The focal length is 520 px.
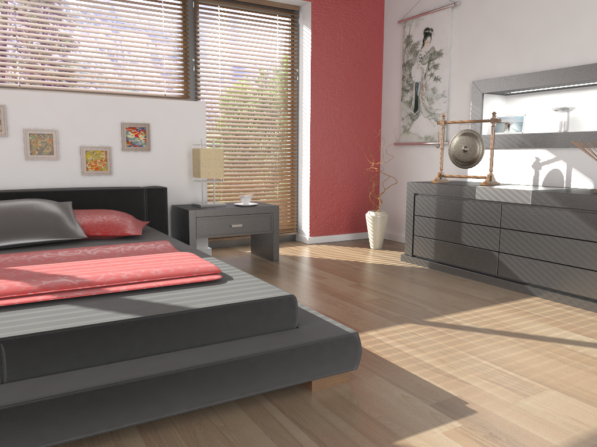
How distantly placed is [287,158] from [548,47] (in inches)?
88.1

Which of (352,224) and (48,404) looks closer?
(48,404)

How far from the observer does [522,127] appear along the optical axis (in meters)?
3.79

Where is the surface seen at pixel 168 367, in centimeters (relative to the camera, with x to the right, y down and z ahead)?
(-38, 42, 150)

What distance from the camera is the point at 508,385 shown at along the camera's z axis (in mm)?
1825

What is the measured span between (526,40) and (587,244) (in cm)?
162

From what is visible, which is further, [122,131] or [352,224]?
[352,224]

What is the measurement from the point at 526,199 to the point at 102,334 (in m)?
2.46

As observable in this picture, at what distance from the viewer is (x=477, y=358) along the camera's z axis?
2069 millimetres

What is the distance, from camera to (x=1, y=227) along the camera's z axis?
104 inches

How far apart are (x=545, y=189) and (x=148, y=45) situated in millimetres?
3035

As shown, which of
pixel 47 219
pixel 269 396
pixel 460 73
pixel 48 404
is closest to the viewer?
pixel 48 404

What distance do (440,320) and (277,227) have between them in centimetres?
166

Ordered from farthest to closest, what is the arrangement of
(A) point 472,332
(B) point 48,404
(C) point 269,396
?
(A) point 472,332 > (C) point 269,396 > (B) point 48,404

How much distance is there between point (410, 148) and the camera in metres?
4.63

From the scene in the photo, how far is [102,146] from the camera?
361 cm

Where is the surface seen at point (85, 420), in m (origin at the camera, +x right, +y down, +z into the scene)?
(-0.56, 0.52, 1.36)

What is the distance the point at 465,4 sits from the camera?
13.1 feet

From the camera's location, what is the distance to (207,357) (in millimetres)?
1582

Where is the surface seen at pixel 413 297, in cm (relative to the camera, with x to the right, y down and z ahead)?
(66, 42, 294)

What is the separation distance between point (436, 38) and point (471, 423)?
3.48 m

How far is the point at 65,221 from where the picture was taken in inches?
112

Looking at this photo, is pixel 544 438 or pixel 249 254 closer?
pixel 544 438
